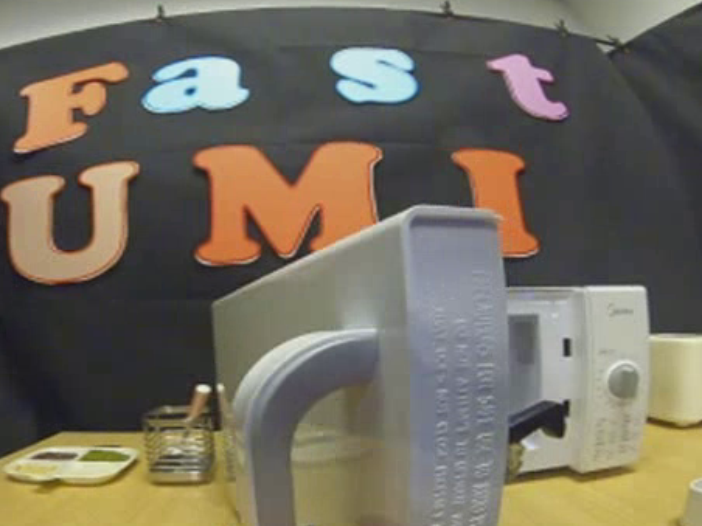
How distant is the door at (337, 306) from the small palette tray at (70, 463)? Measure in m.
0.59
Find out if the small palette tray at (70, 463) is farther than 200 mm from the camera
yes
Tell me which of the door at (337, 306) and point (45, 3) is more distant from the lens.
point (45, 3)
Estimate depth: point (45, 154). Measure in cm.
100
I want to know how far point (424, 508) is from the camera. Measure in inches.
4
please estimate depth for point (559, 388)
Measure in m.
0.45
